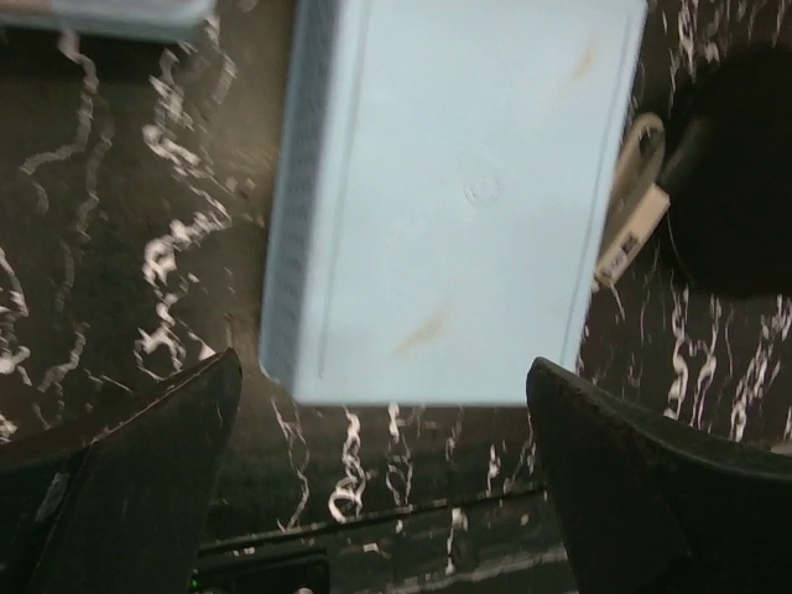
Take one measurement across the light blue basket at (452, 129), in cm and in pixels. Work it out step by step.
Physical span ≈ 21.2 cm
Edges: (277, 177), (603, 217)
Span in pixels = √((603 − 277)² + (217 − 177)²) = 328 px
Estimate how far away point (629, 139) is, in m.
0.410
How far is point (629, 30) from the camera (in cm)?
29.2
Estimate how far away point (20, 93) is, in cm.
26.2
